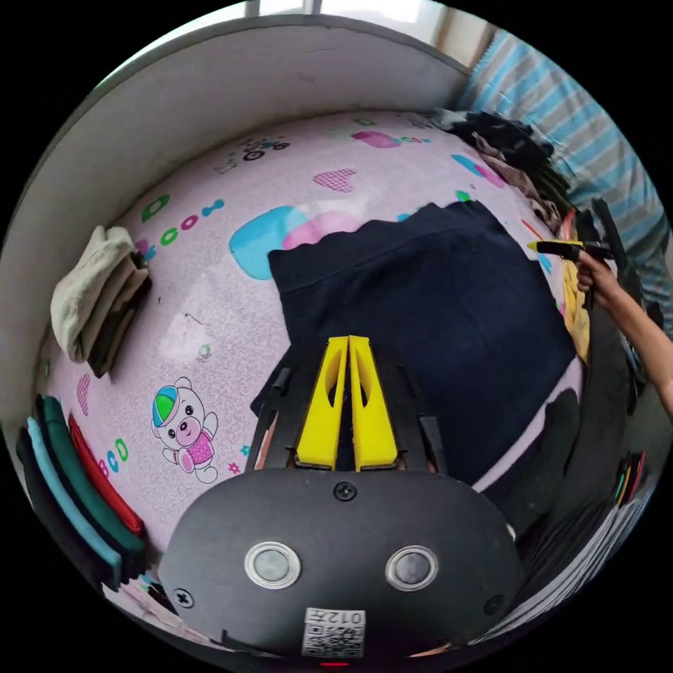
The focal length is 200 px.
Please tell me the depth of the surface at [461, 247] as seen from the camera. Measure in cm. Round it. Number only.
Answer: 35
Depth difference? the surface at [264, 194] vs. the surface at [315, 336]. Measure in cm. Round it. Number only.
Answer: 8
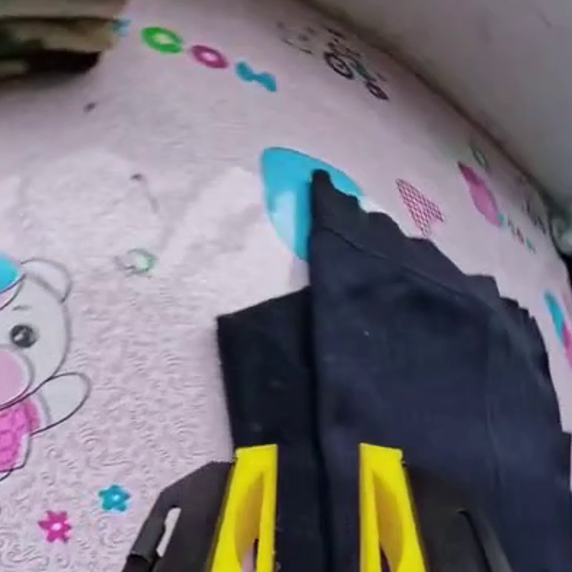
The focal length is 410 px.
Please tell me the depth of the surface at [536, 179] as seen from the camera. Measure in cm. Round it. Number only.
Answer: 145
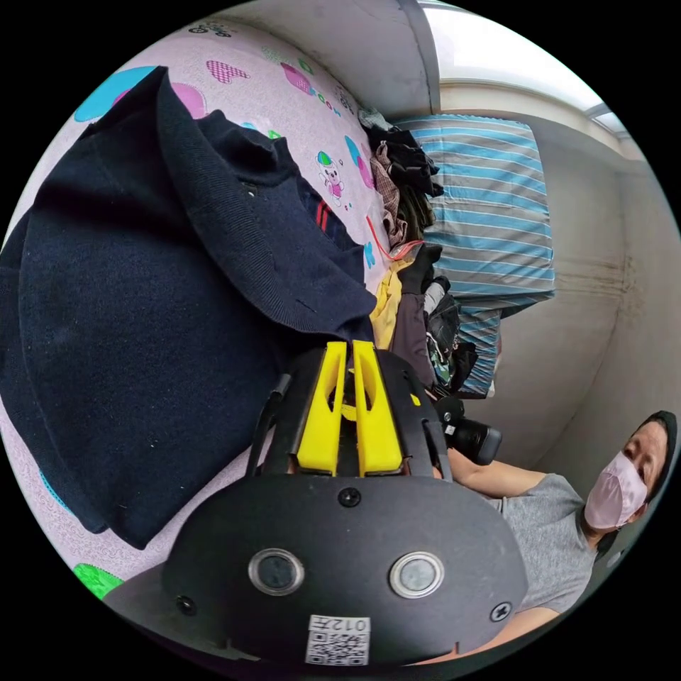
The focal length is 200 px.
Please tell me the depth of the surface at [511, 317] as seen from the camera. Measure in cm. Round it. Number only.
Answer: 192
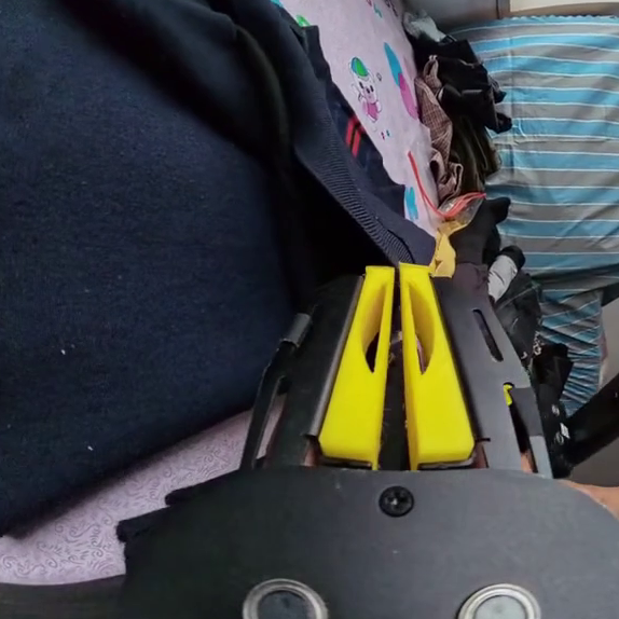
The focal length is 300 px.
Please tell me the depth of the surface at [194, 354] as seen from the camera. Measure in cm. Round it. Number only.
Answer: 21
